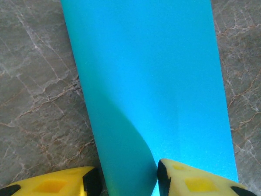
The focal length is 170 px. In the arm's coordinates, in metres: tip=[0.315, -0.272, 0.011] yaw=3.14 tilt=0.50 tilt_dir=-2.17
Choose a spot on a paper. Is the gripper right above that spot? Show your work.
Paper: pixel (157, 78)
Going straight down, the gripper lands at: (121, 168)
Offset right in the image ~ 0.020 m
Offset up in the image ~ 0.048 m
Image right, in the arm's axes = (cos(yaw), sin(yaw)) = (cos(3.14), sin(3.14)) = (-1.000, 0.002)
Image up, in the arm's axes = (-sin(yaw), cos(yaw)) = (-0.002, -1.000)
Move = offset right * image right + offset up * image up = 0.020 * (-1.000, 0.002) + 0.048 * (-0.002, -1.000) = (-0.020, -0.048) m
Goal = tip + move = (0.315, -0.272) + (-0.020, -0.048) = (0.295, -0.320) m
Length of the move = sqrt((-0.020)**2 + (-0.048)**2) = 0.052 m
Lined up (within 0.02 m)? 0.052 >= 0.02, so no
